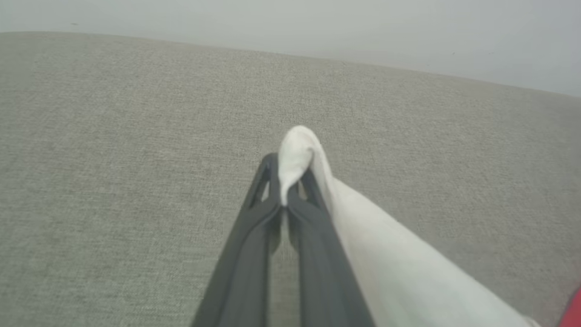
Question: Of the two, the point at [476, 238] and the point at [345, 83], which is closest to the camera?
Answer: The point at [476, 238]

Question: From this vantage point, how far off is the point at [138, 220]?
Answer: 173 mm

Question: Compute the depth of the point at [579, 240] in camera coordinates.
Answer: 201 mm

